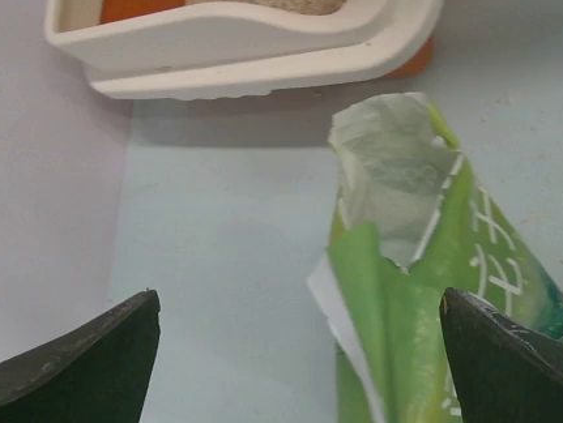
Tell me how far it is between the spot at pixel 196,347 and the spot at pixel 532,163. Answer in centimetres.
38.9 centimetres.
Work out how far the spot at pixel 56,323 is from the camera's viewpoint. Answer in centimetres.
60.0 centimetres.
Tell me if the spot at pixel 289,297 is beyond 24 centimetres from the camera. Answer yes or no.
Yes.
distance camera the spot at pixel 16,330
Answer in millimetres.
561 millimetres.
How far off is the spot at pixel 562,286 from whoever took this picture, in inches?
14.5 inches.
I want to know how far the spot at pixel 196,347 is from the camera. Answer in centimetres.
56.7 centimetres.
